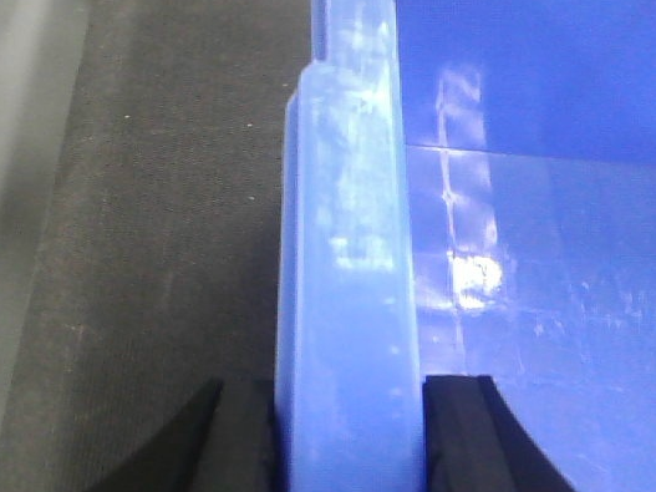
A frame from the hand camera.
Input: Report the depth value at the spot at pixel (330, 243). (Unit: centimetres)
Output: 10.1
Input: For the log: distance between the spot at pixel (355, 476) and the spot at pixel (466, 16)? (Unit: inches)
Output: 7.5
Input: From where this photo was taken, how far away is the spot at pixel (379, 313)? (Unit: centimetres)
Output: 9.6
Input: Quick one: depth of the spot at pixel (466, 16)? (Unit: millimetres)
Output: 231
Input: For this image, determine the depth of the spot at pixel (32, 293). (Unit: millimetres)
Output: 310
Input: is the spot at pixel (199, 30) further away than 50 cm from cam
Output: nope
